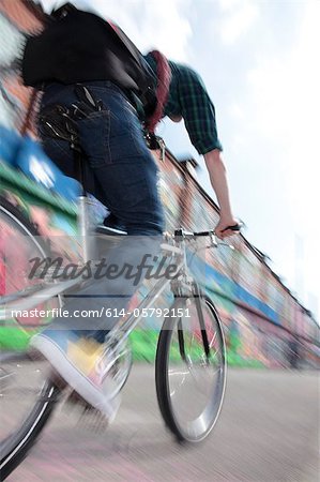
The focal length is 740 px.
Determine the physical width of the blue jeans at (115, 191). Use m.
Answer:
0.333 m
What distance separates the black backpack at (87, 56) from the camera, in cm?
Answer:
255.4 cm
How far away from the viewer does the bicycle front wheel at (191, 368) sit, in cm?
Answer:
325.4 cm
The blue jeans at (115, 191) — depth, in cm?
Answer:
265.4 cm
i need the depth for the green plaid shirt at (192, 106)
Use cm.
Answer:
288.4 cm
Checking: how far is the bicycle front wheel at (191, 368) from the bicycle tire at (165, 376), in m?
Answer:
0.281 m
